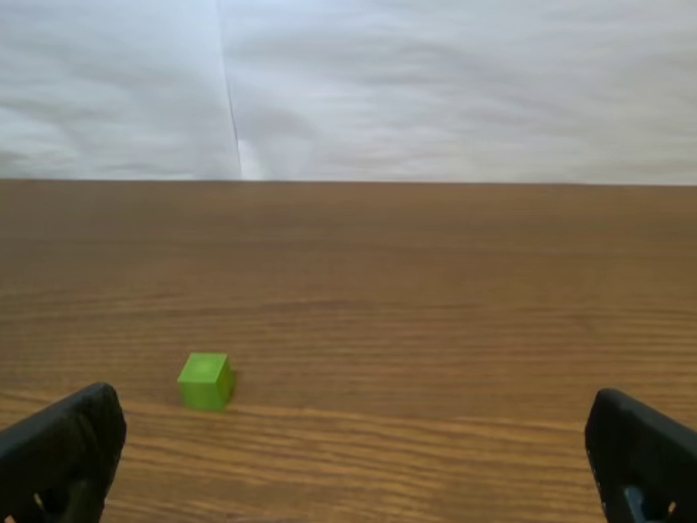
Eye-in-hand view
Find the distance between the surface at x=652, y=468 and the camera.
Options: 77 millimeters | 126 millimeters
77 millimeters
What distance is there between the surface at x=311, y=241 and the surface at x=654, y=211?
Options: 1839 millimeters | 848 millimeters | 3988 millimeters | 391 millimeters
391 millimeters
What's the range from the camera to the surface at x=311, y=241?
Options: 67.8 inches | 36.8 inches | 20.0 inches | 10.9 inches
20.0 inches
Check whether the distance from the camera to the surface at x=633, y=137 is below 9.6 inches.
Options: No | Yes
No
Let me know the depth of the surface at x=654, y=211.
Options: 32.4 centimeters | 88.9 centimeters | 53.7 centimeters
53.7 centimeters
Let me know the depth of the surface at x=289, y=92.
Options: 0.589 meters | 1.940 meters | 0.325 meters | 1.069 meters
0.589 meters
